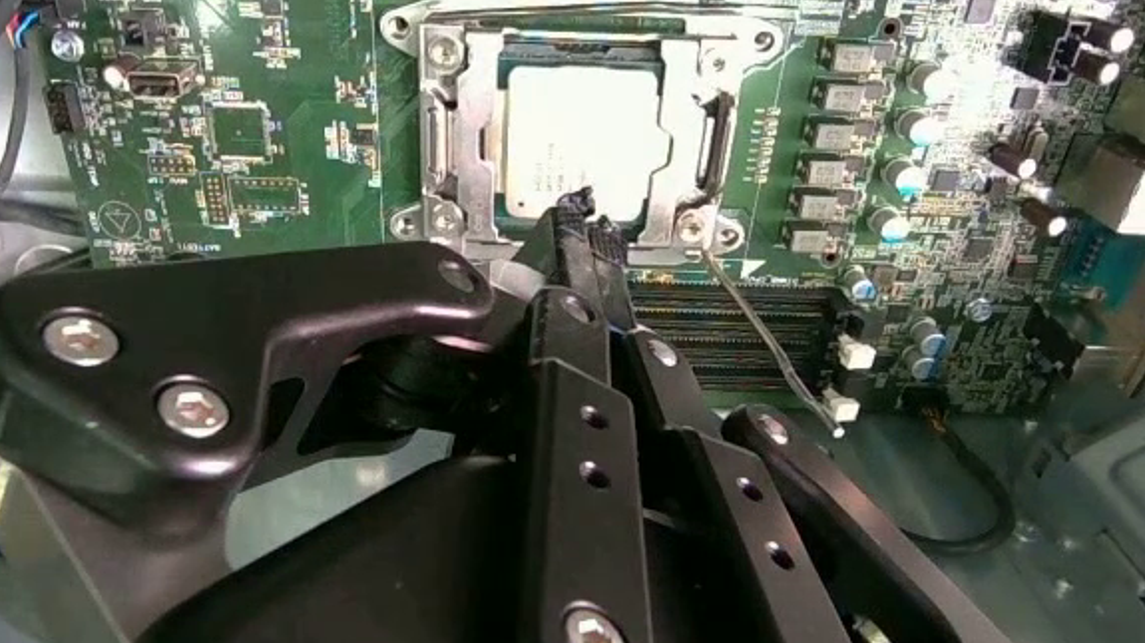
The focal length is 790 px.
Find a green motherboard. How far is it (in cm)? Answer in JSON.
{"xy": [823, 54], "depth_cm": 20.4}
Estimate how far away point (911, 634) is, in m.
0.093
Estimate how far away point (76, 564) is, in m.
0.064
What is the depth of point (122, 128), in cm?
21.7
